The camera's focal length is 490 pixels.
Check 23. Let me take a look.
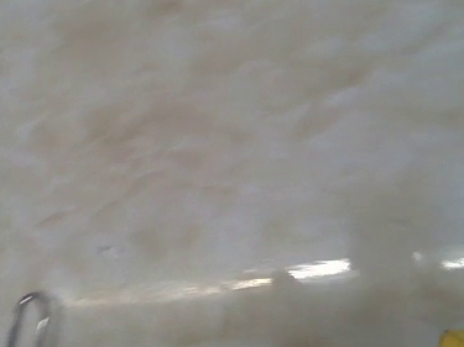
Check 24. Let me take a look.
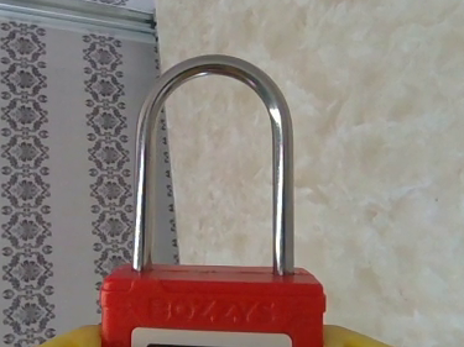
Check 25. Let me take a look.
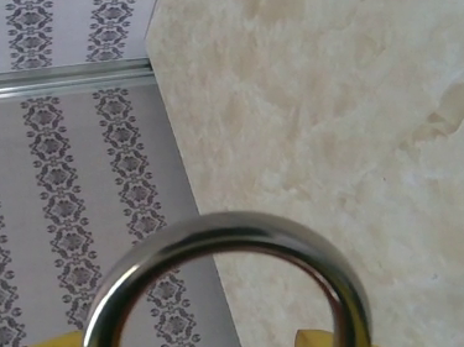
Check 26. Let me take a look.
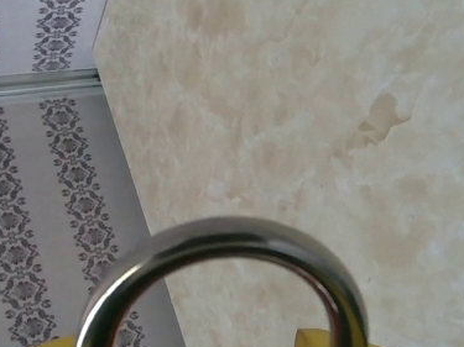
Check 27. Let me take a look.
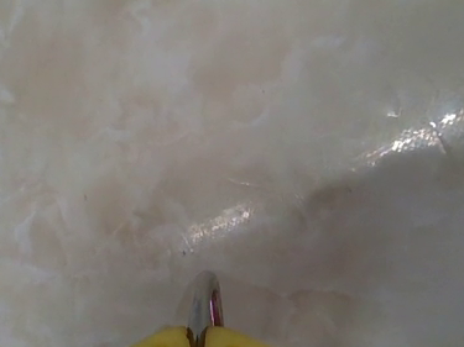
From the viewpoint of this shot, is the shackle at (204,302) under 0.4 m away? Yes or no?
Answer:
yes
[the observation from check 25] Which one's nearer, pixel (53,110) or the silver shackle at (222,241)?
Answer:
silver shackle at (222,241)
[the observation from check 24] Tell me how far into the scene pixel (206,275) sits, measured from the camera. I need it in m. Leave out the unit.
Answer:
0.086
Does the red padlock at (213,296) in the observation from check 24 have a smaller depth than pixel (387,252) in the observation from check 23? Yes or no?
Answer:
yes
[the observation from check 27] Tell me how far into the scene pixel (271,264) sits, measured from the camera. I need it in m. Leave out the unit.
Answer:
0.153
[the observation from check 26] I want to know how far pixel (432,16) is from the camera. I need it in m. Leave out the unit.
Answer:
0.304
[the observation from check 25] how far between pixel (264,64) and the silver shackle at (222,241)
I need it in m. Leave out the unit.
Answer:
0.496
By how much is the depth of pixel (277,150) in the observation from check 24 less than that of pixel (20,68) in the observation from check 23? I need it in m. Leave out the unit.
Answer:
0.217
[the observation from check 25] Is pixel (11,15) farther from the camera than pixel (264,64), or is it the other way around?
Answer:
pixel (11,15)
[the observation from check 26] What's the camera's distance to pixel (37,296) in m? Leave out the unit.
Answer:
0.757
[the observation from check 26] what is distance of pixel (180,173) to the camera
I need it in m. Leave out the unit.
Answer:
0.647
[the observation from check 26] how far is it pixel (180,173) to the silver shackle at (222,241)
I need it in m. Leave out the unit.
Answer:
0.592
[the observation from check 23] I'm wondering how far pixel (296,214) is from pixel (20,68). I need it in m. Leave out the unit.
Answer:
0.208
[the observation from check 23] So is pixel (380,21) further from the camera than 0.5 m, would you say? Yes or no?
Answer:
no
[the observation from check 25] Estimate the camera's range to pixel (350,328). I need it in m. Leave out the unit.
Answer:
0.067
